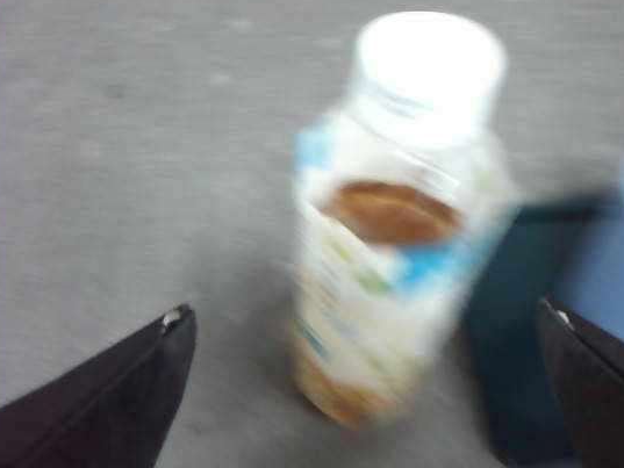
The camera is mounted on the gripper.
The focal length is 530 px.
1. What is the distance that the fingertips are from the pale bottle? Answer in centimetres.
That's about 3.1 cm.
